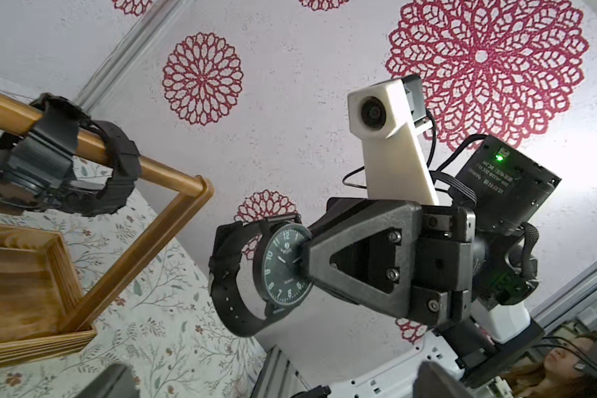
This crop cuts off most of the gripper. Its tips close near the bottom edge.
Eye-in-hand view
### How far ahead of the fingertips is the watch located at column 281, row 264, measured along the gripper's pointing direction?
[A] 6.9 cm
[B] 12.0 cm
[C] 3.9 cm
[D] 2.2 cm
A

